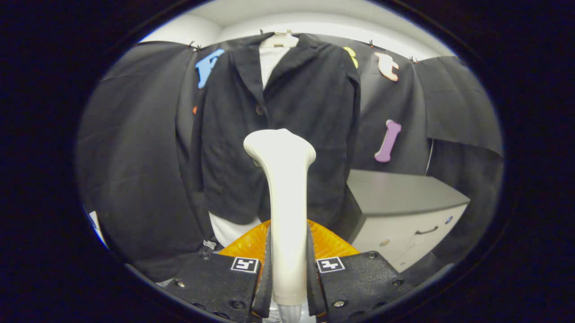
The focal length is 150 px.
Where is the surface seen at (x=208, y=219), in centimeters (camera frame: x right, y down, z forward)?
(-75.3, 57.5, 105.4)

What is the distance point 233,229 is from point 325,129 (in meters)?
0.374

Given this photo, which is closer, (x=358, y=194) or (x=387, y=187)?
(x=358, y=194)

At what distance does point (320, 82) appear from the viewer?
0.279 meters

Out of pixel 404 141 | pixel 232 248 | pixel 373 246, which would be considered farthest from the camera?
pixel 404 141

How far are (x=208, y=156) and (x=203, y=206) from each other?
97.5cm

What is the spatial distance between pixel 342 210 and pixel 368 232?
0.111 m

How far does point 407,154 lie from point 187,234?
6.254 ft

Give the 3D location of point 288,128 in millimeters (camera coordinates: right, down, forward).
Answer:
(-6, -87, 300)

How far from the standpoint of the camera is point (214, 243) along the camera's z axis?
1.103m

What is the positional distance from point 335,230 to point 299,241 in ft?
1.054

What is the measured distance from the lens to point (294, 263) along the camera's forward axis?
86mm

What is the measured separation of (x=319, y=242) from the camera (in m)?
0.095

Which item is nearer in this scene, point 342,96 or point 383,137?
point 342,96

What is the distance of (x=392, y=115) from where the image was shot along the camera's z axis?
689mm

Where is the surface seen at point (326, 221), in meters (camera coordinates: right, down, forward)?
(0.090, 0.170, 0.338)

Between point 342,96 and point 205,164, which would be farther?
point 205,164

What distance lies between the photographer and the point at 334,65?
0.892 ft

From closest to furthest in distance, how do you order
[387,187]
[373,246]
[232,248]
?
1. [232,248]
2. [373,246]
3. [387,187]

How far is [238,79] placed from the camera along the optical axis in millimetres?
285

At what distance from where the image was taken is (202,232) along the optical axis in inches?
41.38

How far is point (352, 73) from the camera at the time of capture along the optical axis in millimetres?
276

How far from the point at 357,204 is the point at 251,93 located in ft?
1.195
